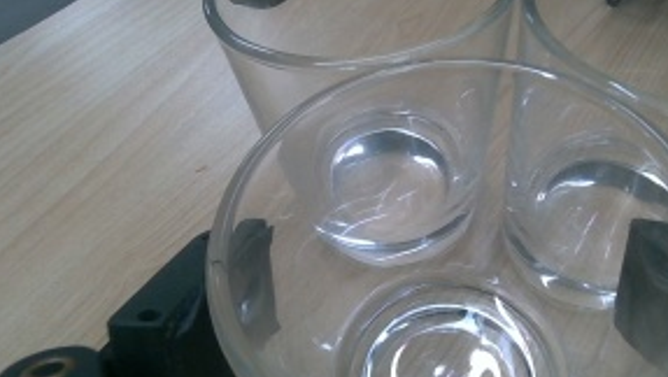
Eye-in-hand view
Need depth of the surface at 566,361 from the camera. 124 millimetres
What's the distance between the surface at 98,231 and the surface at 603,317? 174 millimetres
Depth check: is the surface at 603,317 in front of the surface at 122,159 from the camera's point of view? Yes
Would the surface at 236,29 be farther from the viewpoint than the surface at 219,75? No
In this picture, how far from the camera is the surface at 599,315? 133 millimetres
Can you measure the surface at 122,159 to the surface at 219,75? 60 millimetres
